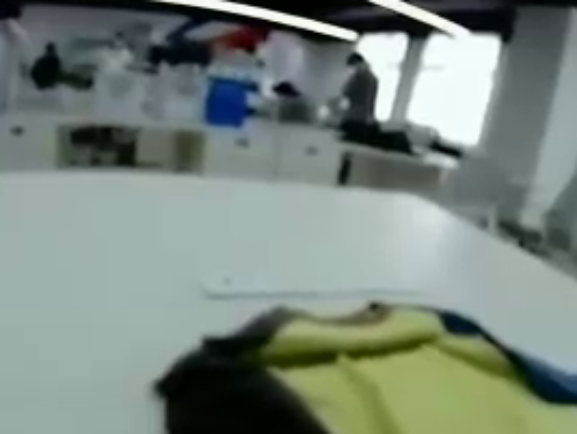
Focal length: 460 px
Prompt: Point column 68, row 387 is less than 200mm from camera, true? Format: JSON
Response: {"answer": false}

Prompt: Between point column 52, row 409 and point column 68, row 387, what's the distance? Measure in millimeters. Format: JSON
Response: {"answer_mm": 27}

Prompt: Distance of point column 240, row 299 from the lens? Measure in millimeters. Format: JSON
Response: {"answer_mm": 487}

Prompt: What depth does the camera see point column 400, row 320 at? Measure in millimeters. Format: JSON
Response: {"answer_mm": 449}

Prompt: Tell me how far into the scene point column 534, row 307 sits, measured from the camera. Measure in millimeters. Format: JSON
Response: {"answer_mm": 599}

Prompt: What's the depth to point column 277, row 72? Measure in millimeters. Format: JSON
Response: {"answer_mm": 6080}

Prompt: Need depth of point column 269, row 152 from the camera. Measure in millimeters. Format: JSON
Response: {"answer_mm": 2496}

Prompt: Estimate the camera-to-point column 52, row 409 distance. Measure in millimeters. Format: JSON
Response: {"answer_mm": 268}

